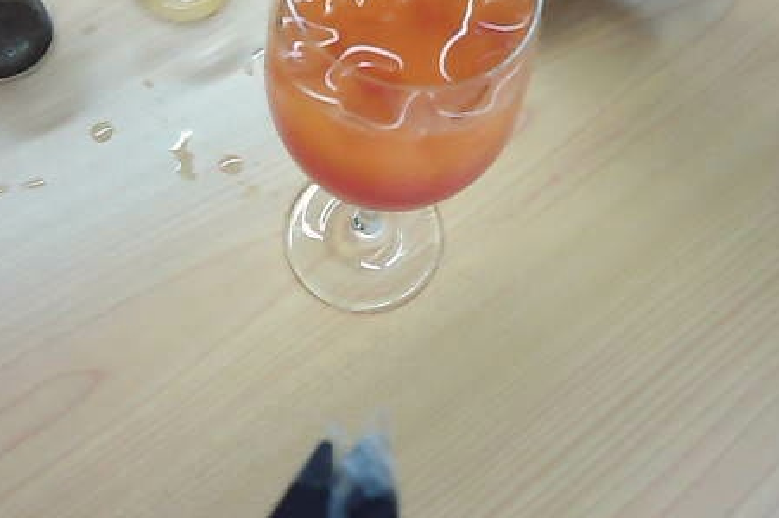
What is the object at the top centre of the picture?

It is a stemmed glass holding an orange-red drink.

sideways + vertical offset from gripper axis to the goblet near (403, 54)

5 millimetres right, then 7 millimetres up

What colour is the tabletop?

The tabletop is a light tan wood colour.

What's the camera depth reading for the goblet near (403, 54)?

approximately 198 millimetres

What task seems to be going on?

Preparing or serving a drink

